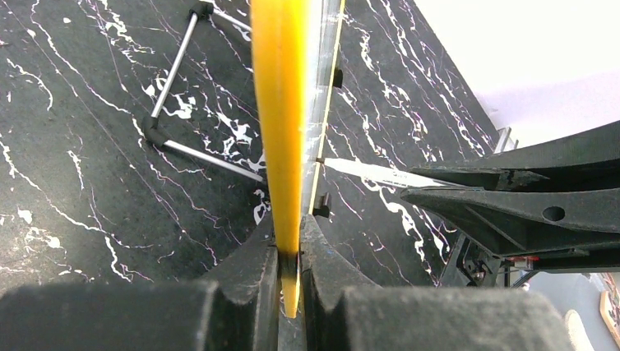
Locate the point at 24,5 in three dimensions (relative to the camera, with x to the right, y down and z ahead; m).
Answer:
(-0.197, -0.118, 0.235)

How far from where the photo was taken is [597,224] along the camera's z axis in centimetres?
17.0

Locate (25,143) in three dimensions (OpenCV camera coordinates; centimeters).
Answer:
(-17.6, -2.0, 21.0)

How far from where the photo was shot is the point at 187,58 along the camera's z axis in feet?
0.997

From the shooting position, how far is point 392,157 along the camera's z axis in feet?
1.472

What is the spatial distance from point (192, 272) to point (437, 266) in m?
0.307

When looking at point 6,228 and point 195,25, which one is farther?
point 195,25

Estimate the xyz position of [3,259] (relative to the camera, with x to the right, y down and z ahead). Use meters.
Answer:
(-0.171, 0.047, 0.188)

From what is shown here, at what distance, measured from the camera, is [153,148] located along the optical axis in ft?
0.855

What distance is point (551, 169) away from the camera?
0.195 metres

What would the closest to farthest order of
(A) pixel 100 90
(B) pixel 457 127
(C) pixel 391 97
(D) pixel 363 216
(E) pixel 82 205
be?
(E) pixel 82 205 → (A) pixel 100 90 → (D) pixel 363 216 → (C) pixel 391 97 → (B) pixel 457 127

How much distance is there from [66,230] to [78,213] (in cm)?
1.3

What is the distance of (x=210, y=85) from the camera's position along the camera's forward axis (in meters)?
0.311

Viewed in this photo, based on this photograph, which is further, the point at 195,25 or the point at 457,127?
the point at 457,127

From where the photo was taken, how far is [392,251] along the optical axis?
0.393 m

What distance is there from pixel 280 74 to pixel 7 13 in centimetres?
28.1

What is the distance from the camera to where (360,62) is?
1.543 ft

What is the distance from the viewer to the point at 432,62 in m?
0.607

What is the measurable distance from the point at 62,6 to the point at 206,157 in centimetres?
15.1

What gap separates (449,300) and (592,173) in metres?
0.207

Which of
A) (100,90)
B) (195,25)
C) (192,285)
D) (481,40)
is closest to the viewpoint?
(192,285)

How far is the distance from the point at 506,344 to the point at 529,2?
2.320 feet

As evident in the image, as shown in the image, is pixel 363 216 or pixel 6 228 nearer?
pixel 6 228
